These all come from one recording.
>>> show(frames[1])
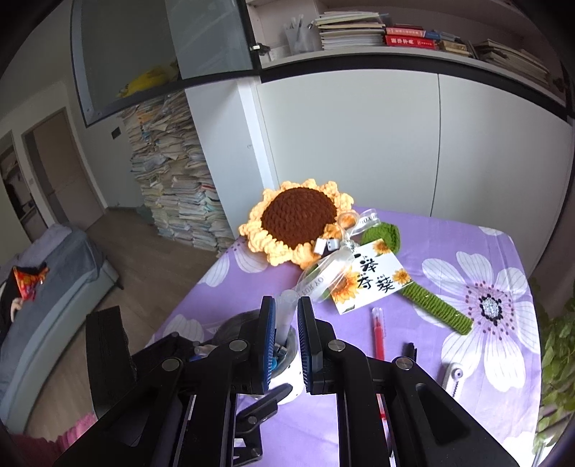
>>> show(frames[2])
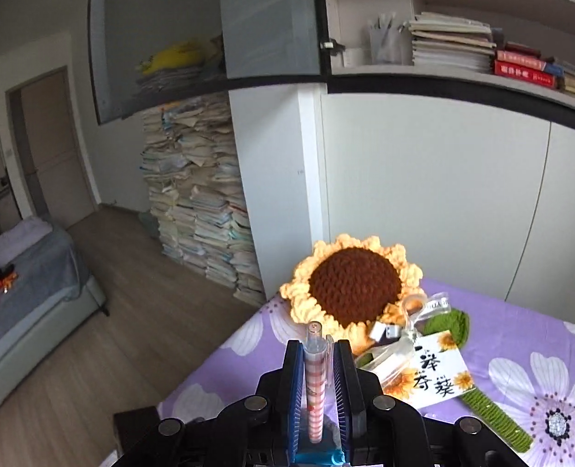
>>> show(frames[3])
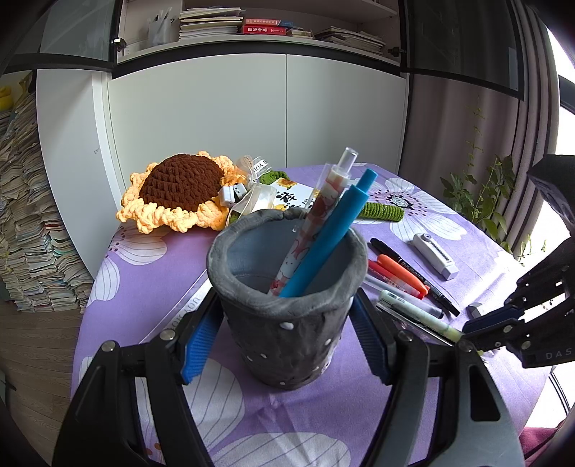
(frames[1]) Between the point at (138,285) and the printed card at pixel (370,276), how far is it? approx 142.6 cm
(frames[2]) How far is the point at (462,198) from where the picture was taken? Maybe 53.5 cm.
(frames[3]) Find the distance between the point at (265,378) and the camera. The depth is 11.4 cm.
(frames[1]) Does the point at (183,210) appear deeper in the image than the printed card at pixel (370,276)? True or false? True
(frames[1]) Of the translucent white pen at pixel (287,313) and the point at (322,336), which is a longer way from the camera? The translucent white pen at pixel (287,313) is farther.
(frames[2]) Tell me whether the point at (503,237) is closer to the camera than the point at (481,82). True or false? False
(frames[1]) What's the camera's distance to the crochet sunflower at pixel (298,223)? The camera is 34.3 cm from the crochet sunflower at pixel (298,223).
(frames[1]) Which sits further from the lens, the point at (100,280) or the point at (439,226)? That's the point at (100,280).
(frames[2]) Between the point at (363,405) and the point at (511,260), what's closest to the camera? The point at (363,405) is the nearer one.
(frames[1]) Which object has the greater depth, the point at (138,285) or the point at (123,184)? The farther one is the point at (123,184).
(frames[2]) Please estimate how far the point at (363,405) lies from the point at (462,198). About 60.2 cm.
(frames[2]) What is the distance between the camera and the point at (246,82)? It's 45.0 cm away.
